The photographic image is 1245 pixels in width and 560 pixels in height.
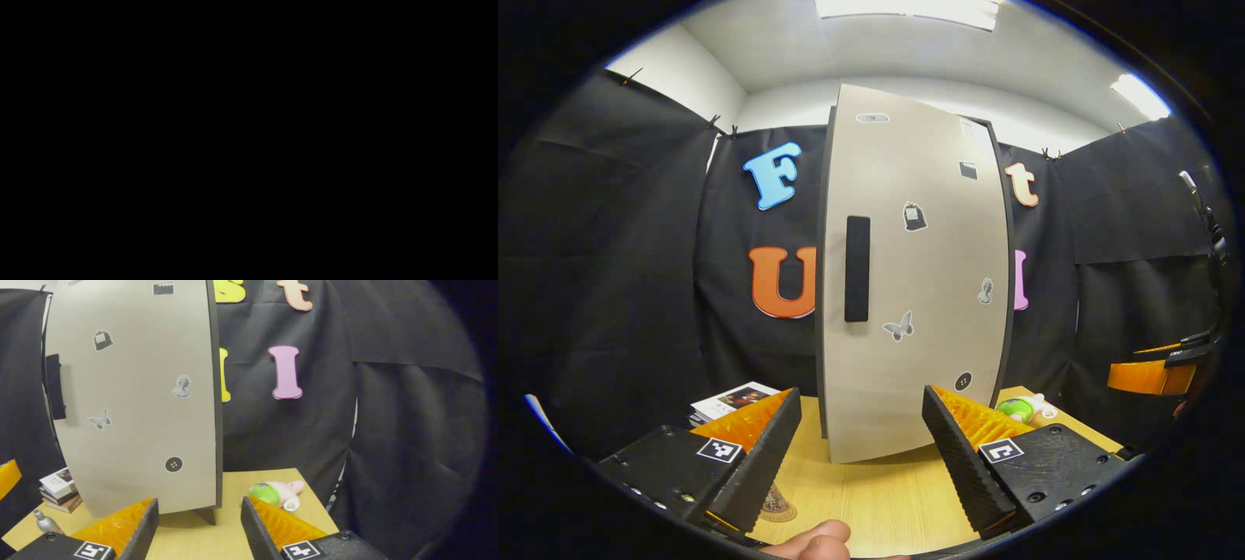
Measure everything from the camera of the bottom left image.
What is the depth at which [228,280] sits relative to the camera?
0.84 metres

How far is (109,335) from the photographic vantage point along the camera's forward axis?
285 millimetres

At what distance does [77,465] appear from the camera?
301mm

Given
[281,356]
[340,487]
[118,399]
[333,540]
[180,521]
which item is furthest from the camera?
[340,487]

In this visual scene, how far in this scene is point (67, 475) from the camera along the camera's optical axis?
0.55 meters

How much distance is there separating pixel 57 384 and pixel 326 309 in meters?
1.31

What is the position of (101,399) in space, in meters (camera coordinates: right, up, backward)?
(-0.283, 0.049, -0.306)

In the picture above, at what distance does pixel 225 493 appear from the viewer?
75.8cm

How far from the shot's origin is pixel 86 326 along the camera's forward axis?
0.825 feet

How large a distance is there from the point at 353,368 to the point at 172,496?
1.17m

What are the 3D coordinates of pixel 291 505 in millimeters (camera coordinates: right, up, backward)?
(152, -300, -567)

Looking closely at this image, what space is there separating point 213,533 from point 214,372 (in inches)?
21.27

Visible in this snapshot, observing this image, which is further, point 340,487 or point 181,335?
point 340,487

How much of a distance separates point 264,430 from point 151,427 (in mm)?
747

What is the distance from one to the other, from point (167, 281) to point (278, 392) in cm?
79.0

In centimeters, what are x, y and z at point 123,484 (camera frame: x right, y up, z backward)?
(-27.9, -17.1, -36.1)

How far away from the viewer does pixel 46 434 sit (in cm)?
69.5

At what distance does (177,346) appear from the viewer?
0.36 metres

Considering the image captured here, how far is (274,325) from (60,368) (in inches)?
38.47

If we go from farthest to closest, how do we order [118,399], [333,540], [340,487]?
[340,487] → [118,399] → [333,540]

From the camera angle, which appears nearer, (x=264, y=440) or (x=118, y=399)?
(x=118, y=399)

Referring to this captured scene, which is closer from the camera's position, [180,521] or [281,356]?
[180,521]

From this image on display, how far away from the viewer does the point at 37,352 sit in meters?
0.58
